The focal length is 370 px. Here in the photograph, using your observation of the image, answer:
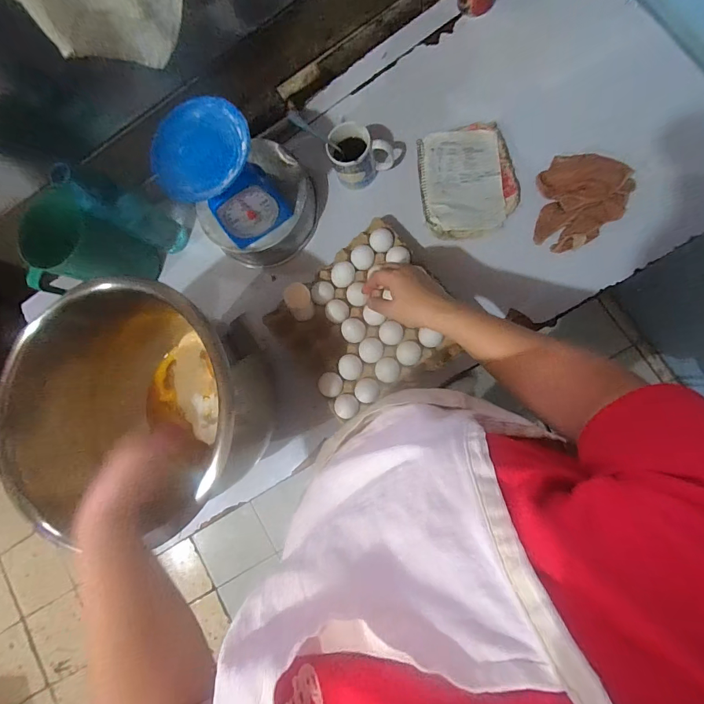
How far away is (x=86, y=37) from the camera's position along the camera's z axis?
45.7 centimetres

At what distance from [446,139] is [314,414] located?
0.587m

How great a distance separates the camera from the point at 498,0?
726 millimetres

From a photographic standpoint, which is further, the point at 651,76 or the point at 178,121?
the point at 651,76

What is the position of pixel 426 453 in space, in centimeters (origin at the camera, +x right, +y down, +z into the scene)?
(5.3, 7.3, 26.5)

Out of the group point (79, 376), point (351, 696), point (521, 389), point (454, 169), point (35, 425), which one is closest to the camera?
point (351, 696)

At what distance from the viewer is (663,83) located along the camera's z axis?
25.68 inches

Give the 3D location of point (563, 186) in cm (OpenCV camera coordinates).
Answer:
(37.5, -29.5, 65.5)

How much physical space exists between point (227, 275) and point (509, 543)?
772mm

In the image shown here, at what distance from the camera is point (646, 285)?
4.112 feet

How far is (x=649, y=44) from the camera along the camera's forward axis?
2.185ft

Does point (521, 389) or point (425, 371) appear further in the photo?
point (425, 371)

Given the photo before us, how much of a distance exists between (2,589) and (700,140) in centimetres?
284.4

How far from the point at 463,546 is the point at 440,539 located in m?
0.014

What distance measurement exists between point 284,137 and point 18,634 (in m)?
2.448

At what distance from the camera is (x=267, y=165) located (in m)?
0.705

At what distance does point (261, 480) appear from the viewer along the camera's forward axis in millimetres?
722

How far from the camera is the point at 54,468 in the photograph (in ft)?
1.903

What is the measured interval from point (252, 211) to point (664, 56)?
0.779 m

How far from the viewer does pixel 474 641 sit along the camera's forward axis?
16.7 centimetres

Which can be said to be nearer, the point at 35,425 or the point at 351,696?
the point at 351,696

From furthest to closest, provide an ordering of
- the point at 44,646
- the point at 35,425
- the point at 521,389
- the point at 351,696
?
the point at 44,646
the point at 35,425
the point at 521,389
the point at 351,696

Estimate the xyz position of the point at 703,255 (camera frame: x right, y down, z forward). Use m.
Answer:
(0.983, -0.269, 1.030)
